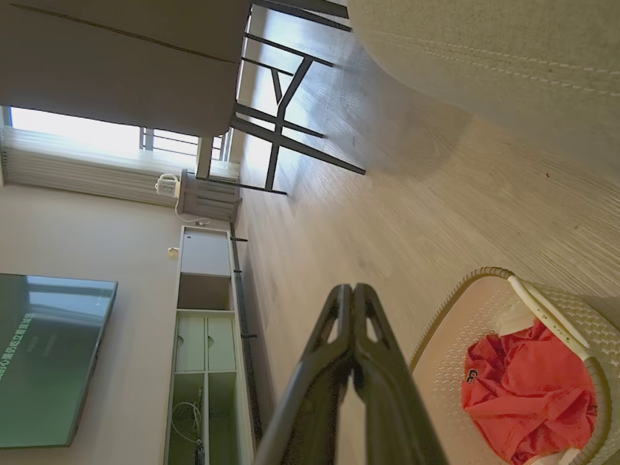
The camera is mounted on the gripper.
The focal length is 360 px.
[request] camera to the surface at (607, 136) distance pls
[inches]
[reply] The camera is 6.5 inches from the surface at (607, 136).
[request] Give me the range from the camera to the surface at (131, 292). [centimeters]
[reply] About 249.9 centimeters from the camera.
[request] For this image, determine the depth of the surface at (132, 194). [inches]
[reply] About 132.1 inches.
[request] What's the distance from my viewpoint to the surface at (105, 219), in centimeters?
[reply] 311.3 centimeters or so.
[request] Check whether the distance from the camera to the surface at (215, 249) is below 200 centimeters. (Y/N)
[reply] N
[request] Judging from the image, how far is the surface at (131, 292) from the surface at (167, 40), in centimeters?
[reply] My estimate is 204.5 centimeters.
